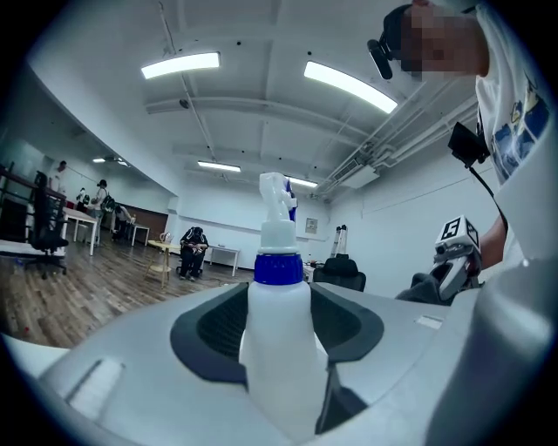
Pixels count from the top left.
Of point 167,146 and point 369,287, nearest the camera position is point 369,287.
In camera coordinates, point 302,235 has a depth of 4.55 m.
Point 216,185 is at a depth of 4.30 m.
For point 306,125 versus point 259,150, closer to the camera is point 306,125.
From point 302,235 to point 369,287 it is 2.66 m.
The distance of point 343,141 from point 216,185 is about 4.06 m.
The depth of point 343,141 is 2.25 m.
